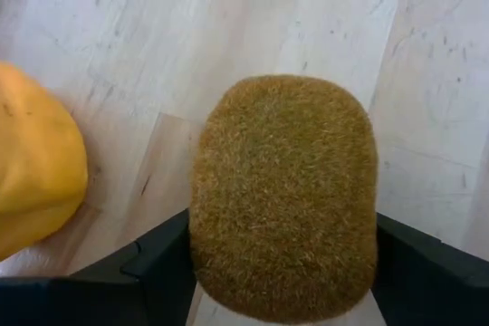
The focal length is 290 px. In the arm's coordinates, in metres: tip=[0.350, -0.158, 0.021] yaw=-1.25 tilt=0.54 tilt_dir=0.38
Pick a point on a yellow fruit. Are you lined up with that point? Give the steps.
Yellow fruit: at (10, 167)
Where the gripper would land: (279, 216)
Error right in the image ≈ -0.079 m
Error up in the image ≈ 0.014 m
Image right, in the arm's axes = (cos(yaw), sin(yaw)) = (cos(-1.25), sin(-1.25)) = (0.315, -0.949)
Image up, in the arm's axes = (-sin(yaw), cos(yaw)) = (0.949, 0.315)
Move = error right × image right + error up × image up = -0.079 × (0.315, -0.949) + 0.014 × (0.949, 0.315) = (-0.012, 0.079) m
Goal = tip + move = (0.350, -0.158) + (-0.012, 0.079) = (0.338, -0.079) m
Distance to move = √((-0.012)² + 0.079²) = 0.080 m
Lined up (within 0.02 m)? 0.080 ≥ 0.02, so no
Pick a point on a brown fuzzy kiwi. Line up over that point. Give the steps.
Brown fuzzy kiwi: at (282, 195)
Where the gripper would land: (279, 216)
Error right in the image ≈ -0.001 m
Error up in the image ≈ 0.004 m
Image right, in the arm's axes = (cos(yaw), sin(yaw)) = (cos(-1.25), sin(-1.25)) = (0.315, -0.949)
Image up, in the arm's axes = (-sin(yaw), cos(yaw)) = (0.949, 0.315)
Move = error right × image right + error up × image up = -0.001 × (0.315, -0.949) + 0.004 × (0.949, 0.315) = (0.003, 0.002) m
Goal = tip + move = (0.350, -0.158) + (0.003, 0.002) = (0.353, -0.156) m
Distance to move = √(0.003² + 0.002²) = 0.004 m
Lined up to begin with (within 0.02 m)? 0.004 < 0.02, so yes
